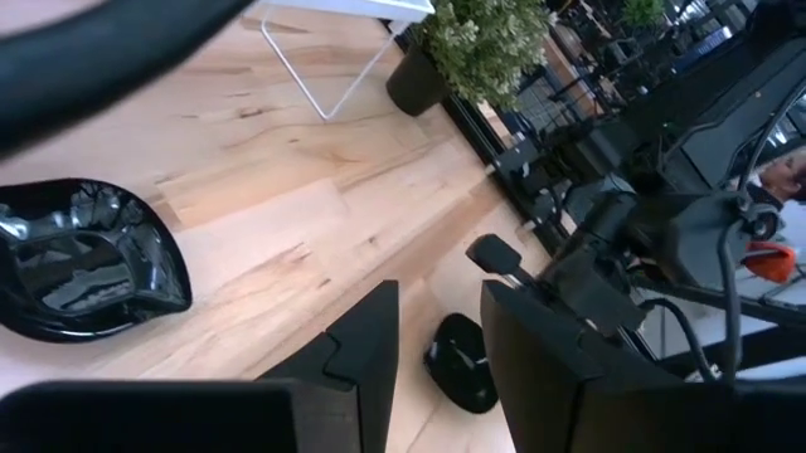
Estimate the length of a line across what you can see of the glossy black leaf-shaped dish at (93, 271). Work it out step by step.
Physical span ~ 8.6 cm
Edges: (95, 181), (95, 339)
Span in pixels = 339 - 181 = 158 px
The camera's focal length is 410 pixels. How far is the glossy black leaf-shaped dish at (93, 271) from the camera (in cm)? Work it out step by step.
Depth = focal length * physical span / span in pixels = 410 * 8.6 / 158 = 22.3 cm
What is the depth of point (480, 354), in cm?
35.7
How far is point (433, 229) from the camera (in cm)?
47.5
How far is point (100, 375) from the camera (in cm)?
21.1
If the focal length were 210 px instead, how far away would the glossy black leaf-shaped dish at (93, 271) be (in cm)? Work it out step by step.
Depth = focal length * physical span / span in pixels = 210 * 8.6 / 158 = 11.4 cm
